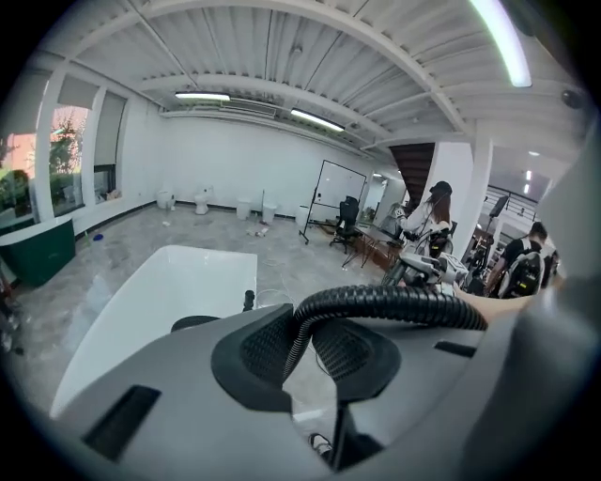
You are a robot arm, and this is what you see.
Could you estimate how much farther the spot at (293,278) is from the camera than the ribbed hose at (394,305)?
1.74m

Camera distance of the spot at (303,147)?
3.58m

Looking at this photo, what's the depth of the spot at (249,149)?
3.27m

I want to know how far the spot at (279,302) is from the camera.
1.38m

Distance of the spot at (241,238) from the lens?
2.49m

